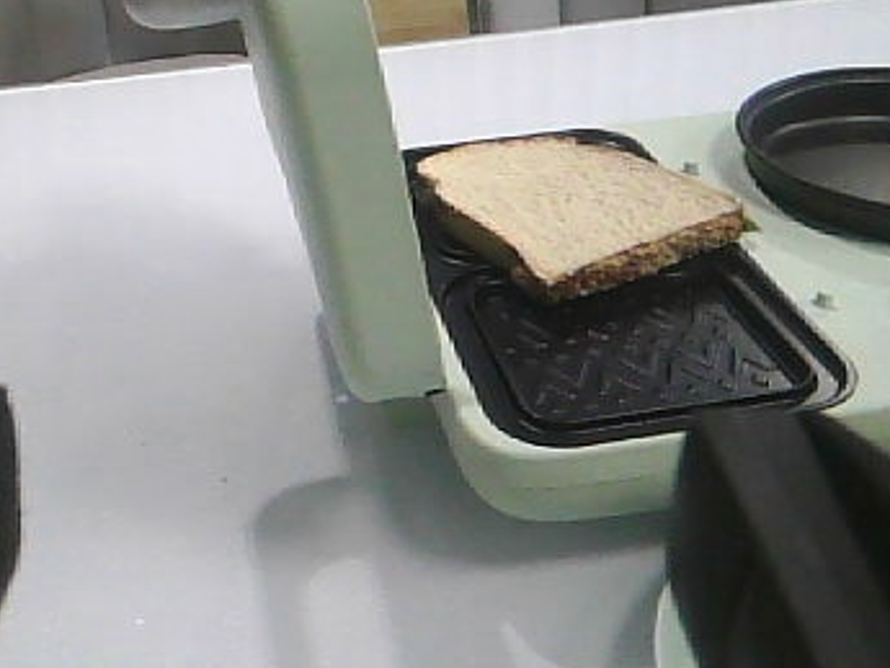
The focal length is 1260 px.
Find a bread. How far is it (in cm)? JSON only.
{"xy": [576, 215], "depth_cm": 54.7}
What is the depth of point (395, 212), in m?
0.372
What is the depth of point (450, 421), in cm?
45.4
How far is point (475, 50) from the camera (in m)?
0.938
